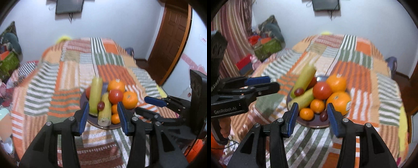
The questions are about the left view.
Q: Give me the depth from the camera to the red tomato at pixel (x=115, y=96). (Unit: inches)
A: 9.0 in
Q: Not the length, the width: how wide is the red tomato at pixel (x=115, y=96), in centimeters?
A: 4.4 cm
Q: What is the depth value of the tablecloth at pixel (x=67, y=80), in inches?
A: 12.5 in
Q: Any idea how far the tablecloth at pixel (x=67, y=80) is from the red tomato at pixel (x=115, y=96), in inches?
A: 8.5 in
